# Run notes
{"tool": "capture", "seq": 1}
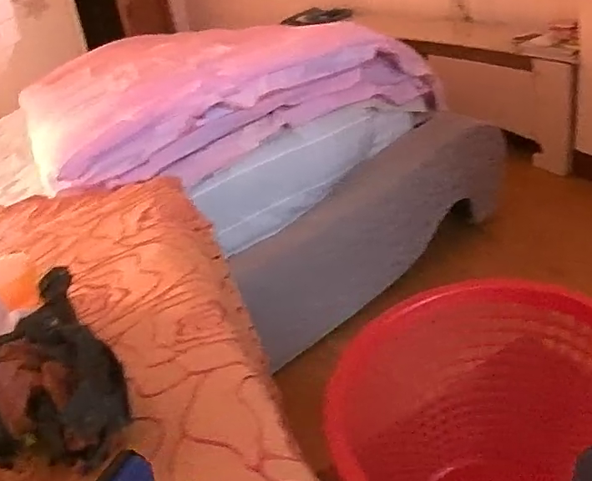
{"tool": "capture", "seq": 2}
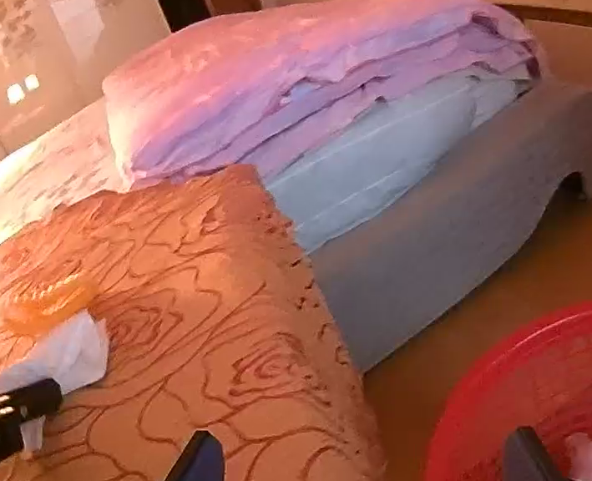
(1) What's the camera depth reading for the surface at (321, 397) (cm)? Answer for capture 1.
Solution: 98.8 centimetres
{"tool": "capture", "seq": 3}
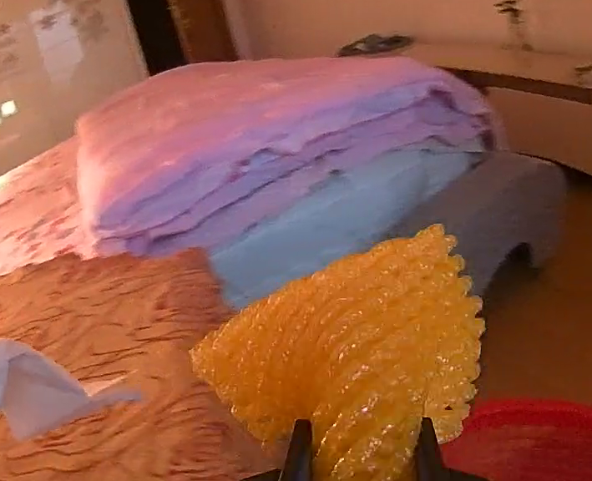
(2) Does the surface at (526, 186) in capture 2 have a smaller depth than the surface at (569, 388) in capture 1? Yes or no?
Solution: no
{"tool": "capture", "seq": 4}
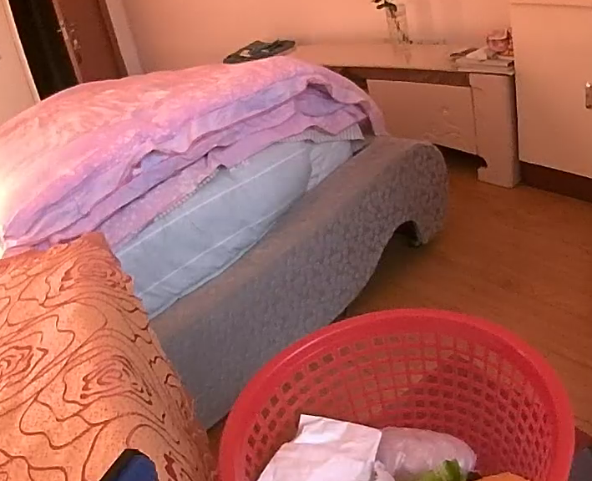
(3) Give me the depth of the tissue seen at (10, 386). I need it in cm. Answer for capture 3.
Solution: 17.6 centimetres
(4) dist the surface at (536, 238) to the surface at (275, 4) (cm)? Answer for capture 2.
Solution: 385.0 centimetres
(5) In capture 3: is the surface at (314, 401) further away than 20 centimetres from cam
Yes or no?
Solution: no
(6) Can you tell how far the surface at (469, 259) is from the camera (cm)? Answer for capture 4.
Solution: 129.6 centimetres
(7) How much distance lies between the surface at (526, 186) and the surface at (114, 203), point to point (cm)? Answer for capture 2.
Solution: 80.8 centimetres
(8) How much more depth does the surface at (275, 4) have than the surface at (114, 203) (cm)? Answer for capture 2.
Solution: 371.0 centimetres
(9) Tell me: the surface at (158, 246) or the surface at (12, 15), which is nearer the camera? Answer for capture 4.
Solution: the surface at (158, 246)
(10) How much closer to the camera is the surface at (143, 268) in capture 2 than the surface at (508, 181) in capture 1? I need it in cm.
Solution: 117.1 centimetres
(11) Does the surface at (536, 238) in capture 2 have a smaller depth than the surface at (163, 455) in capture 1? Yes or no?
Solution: no
